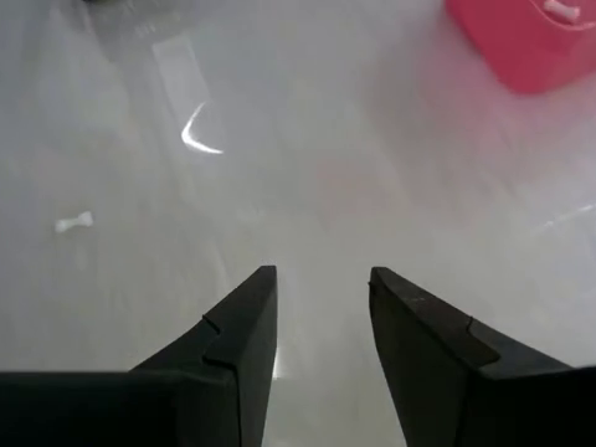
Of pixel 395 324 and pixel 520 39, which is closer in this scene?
pixel 395 324

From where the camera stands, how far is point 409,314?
80mm

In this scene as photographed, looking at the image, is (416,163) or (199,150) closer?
(416,163)

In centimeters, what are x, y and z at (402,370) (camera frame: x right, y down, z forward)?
(2.2, 3.1, 8.4)

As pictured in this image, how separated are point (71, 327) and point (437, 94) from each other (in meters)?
0.29

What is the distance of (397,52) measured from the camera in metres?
0.30

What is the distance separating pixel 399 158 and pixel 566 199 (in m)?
0.10

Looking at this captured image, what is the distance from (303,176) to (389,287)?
187 mm

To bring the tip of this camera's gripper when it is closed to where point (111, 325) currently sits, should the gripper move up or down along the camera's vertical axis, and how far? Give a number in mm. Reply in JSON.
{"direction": "down", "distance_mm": 46}

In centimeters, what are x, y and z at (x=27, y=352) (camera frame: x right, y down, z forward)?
(-16.9, 8.0, 25.0)

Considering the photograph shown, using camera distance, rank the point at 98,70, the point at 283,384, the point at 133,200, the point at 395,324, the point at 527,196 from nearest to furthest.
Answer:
the point at 395,324 → the point at 283,384 → the point at 527,196 → the point at 133,200 → the point at 98,70

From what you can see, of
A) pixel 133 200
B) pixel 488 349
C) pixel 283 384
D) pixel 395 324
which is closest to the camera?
pixel 488 349

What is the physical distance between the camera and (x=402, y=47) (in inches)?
11.86

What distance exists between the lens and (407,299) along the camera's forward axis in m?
0.09

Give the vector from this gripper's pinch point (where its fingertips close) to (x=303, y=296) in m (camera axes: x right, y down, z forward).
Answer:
(-0.006, 0.026, 0.135)

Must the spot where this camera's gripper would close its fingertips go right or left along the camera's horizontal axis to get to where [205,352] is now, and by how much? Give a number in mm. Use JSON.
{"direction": "left", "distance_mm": 24}

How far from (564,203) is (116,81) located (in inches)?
13.09

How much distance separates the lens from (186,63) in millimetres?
319

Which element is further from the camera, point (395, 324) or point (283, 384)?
point (283, 384)

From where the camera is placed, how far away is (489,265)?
240mm

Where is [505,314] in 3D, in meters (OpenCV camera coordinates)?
(0.118, 0.052, 0.229)

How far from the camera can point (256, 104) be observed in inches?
11.70

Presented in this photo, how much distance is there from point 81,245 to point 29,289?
0.142 feet

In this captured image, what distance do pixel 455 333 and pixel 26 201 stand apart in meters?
0.31

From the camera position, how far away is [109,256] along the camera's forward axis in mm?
267

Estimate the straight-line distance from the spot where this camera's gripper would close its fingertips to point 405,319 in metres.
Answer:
0.03

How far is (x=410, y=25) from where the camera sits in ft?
1.01
